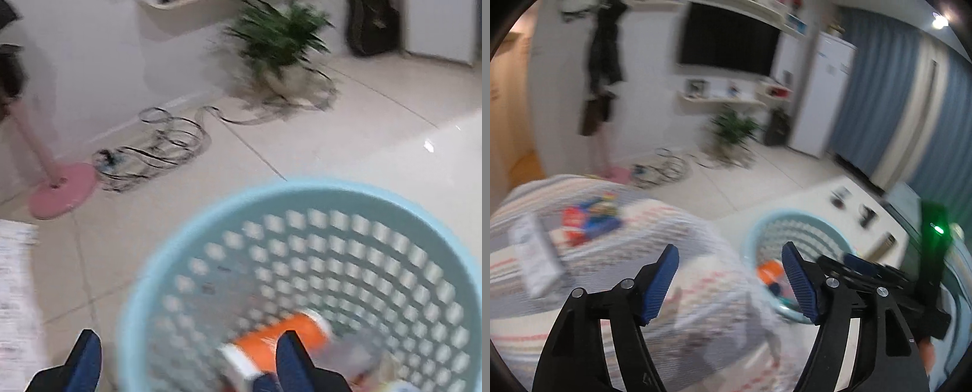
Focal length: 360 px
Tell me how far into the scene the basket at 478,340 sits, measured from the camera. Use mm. 191
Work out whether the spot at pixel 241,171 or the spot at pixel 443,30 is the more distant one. spot at pixel 443,30
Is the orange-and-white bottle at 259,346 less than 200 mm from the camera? No.
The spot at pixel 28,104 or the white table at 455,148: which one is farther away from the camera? spot at pixel 28,104
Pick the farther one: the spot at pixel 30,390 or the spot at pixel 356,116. spot at pixel 356,116
